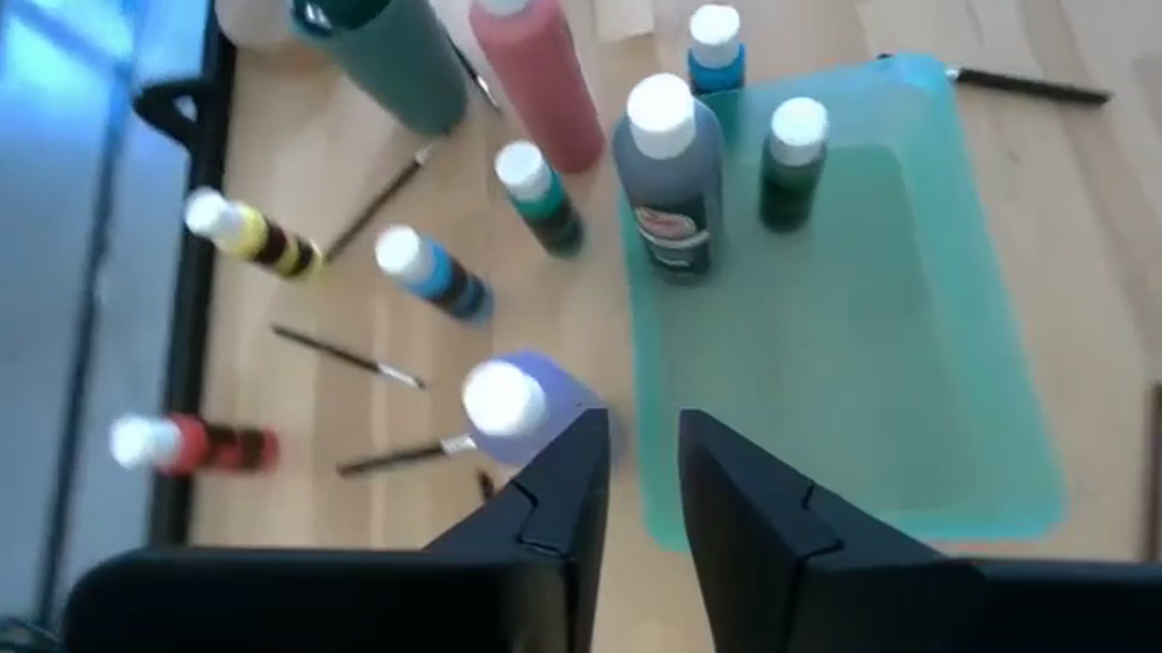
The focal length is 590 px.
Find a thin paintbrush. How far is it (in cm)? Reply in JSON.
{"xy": [296, 336], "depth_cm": 44.4}
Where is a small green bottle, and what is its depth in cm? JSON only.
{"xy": [796, 138], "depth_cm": 29.0}
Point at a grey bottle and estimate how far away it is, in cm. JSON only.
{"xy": [667, 136], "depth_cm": 24.2}
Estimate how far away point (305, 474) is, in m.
0.416
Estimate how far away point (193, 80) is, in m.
0.502
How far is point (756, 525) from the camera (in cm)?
6.8
